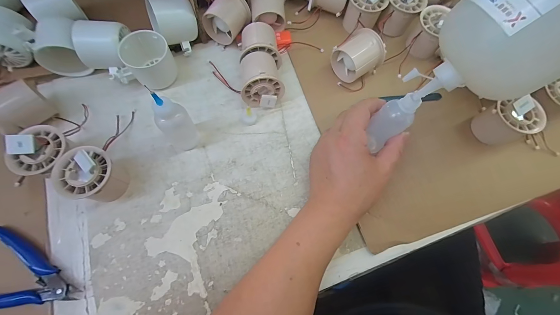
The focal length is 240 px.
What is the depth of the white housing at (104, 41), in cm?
32.0
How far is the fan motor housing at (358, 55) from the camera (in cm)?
33.5
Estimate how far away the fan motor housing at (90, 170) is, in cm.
27.1
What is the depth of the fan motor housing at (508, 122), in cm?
31.0
